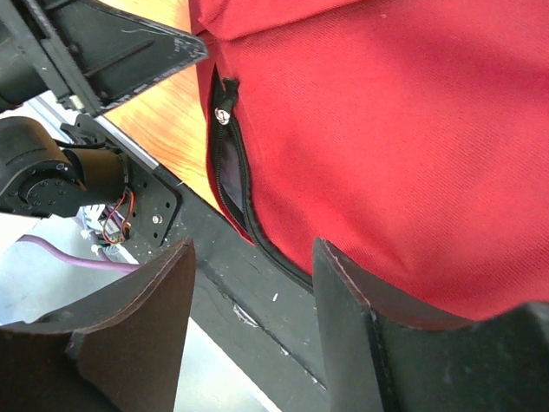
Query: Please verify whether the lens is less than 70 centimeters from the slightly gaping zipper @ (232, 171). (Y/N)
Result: Y
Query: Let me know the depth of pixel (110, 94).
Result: 22.9 centimeters
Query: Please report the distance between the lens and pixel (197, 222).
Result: 38.3 centimeters
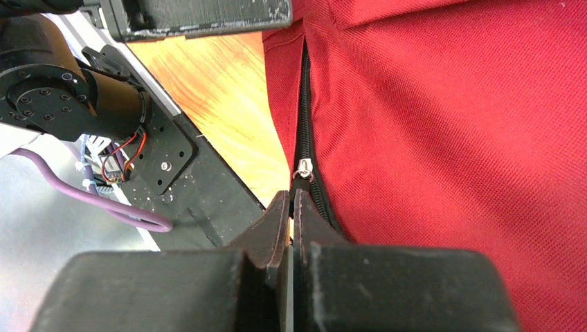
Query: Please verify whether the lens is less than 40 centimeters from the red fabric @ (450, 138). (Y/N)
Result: Y
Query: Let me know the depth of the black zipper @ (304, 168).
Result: 21.8 centimeters
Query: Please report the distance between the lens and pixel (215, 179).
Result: 29.5 centimeters
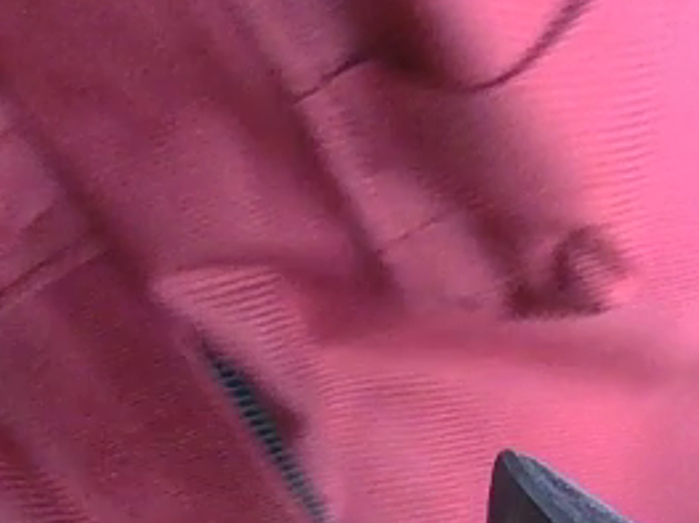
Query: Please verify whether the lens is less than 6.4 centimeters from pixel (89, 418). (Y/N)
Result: N
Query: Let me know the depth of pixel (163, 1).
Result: 13.3 centimeters
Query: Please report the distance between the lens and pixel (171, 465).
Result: 15.4 centimeters
